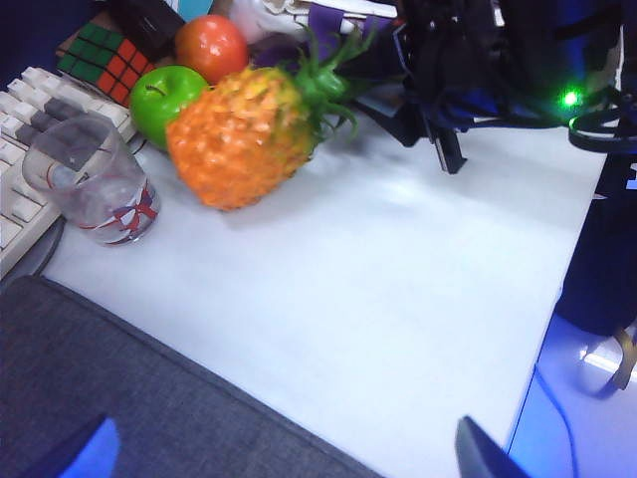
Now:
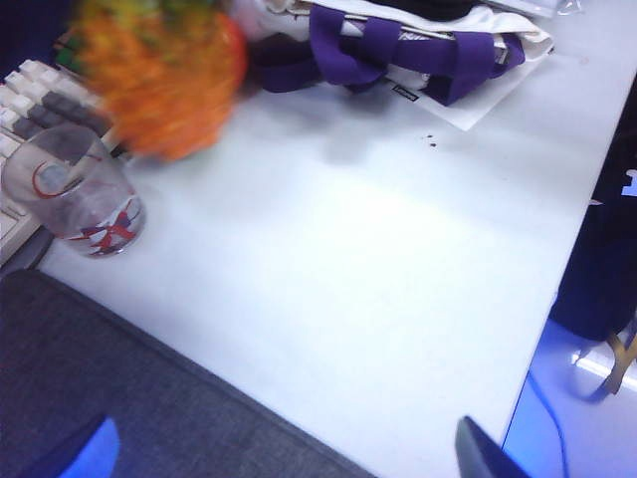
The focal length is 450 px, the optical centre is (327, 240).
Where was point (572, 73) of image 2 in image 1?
hidden
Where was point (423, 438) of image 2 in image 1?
[429, 437]
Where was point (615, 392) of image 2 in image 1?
[623, 388]
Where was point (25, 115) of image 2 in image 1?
[28, 122]
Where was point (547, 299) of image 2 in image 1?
[552, 294]
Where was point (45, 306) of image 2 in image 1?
[50, 311]
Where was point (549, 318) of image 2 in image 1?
[555, 314]
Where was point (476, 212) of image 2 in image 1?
[478, 210]
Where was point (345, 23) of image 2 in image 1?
[345, 22]
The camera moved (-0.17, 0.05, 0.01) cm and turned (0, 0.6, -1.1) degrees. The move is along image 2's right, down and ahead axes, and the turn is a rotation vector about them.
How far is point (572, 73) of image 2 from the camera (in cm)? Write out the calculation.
Match in image 1: hidden, so can't triangulate
Depth ≈ 47.7 cm
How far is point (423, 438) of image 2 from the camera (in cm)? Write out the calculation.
Match in image 1: (429, 437)
Lens distortion: small
Without the rotation = (429, 437) rotated by (0, -0.6, 1.1) degrees = (420, 438)
Disparity in x = 420 - 423 = -3 px, too small to triangulate
Depth ≈ 31.0 cm
